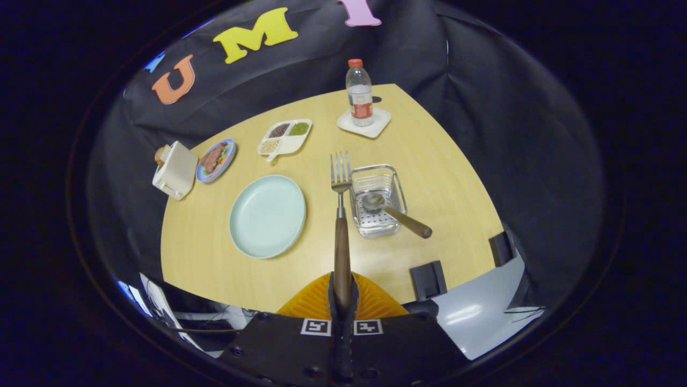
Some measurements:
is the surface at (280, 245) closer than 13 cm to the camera no
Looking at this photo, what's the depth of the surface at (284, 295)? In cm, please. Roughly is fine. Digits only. 27
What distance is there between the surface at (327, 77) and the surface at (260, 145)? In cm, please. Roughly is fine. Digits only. 52
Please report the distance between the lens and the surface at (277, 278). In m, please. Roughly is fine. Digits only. 0.29
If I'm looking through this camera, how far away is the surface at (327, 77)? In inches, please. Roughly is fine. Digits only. 25
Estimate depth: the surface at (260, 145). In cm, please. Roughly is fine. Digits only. 47
